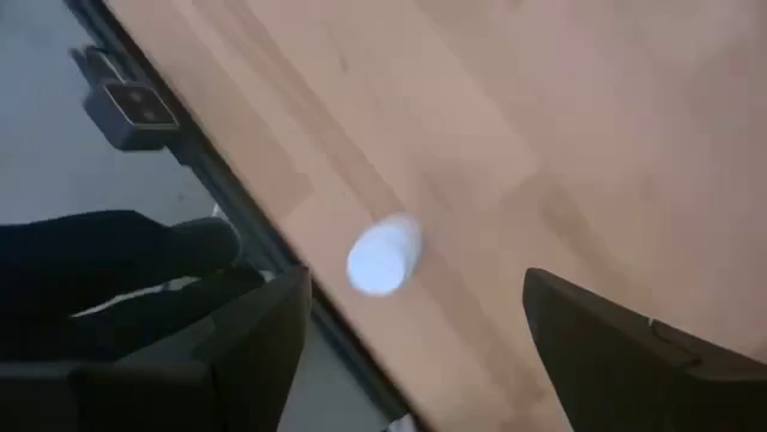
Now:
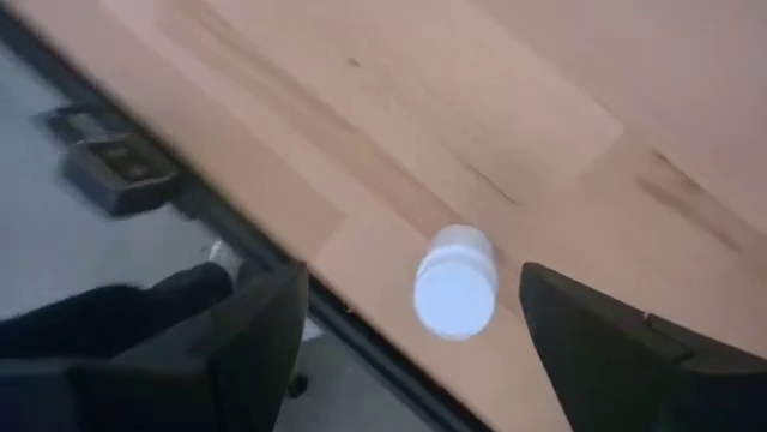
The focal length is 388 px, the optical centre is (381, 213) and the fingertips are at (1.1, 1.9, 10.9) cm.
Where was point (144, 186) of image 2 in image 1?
[150, 130]
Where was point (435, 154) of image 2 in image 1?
[393, 152]
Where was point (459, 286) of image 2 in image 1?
[382, 254]
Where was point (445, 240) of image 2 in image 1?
[386, 222]
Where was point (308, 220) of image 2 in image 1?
[283, 186]
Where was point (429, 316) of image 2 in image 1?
[357, 276]
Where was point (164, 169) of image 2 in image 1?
[169, 119]
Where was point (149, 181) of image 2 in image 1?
[153, 126]
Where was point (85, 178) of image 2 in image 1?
[100, 112]
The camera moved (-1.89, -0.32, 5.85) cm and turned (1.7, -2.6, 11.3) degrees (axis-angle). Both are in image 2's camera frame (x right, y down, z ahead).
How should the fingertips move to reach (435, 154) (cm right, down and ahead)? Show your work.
Same point in image 1: (393, 152)
Lens distortion: small
With the camera's turn undone = (393, 152) rotated by (-1.7, 2.6, -11.3) degrees = (399, 161)
Parallax in x = 399 - 435 = -36 px
Pixels from centre = 399 - 381 = 18 px
Depth = (focal length * move right - pixels from centre * move ahead) / parallax = (388 * (-1.89) - 18 * 5.85) / (-36) = (-733.32 - 105.3) / (-36) = -838.62 / (-36) = 23.3 cm
Right of the camera = (x - centre x) * depth / focal length = (435 - 381) * 23.3 / 388 = 3.2 cm
Down from the camera = (y - centre y) * depth / focal length = (154 - 213) * 23.3 / 388 = -3.5 cm
From the fingertips = (right, down, depth) - fingertips = (3.2, -3.5, 23.3) - (1.1, 1.9, 10.9) = (2.1, -5.4, 12.4) cm
Between the fingers? no
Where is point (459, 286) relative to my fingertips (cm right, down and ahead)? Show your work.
Same point in image 1: (382, 254)
Lens distortion: small
With the camera's turn undone = (382, 254) rotated by (-1.7, 2.6, -11.3) degrees = (409, 263)
Parallax in x = 409 - 459 = -50 px
Pixels from centre = 409 - 381 = 28 px
Depth = (focal length * move right - pixels from centre * move ahead) / parallax = (388 * (-1.89) - 28 * 5.85) / (-50) = (-733.32 - 163.8) / (-50) = -897.12 / (-50) = 17.9 cm
Right of the camera = (x - centre x) * depth / focal length = (459 - 381) * 17.9 / 388 = 3.6 cm
Down from the camera = (y - centre y) * depth / focal length = (286 - 213) * 17.9 / 388 = 3.4 cm
From the fingertips = (right, down, depth) - fingertips = (3.6, 3.4, 17.9) - (1.1, 1.9, 10.9) = (2.5, 1.5, 7.0) cm
Between the fingers? no
